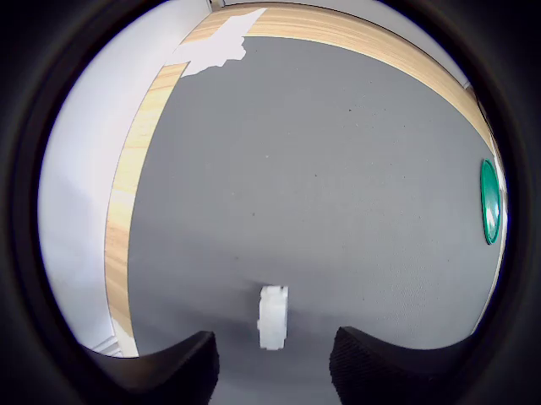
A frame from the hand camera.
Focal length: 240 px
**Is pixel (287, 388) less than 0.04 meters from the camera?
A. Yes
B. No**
B.

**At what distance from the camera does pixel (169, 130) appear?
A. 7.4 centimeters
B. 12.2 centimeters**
B.

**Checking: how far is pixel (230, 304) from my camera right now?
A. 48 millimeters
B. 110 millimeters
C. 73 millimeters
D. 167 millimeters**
B.

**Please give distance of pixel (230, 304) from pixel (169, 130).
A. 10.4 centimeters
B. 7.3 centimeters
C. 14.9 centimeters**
A.

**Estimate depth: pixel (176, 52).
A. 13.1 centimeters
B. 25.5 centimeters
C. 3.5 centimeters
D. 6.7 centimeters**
A.

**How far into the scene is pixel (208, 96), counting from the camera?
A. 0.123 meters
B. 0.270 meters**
A.

